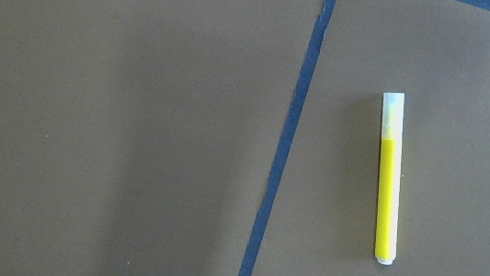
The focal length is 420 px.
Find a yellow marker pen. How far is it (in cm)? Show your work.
Position in the image: (392, 134)
Opposite edges: (385, 264), (394, 93)
Size in pixels = sqrt((394 - 385)^2 + (264 - 93)^2) = 171 px
Physical size ≈ 13.3 cm
Distance = focal length * physical size / size in pixels = 420 * 13.3 / 171 = 32.7 cm
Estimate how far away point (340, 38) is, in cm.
32.9
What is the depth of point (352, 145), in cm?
33.4
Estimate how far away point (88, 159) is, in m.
0.34
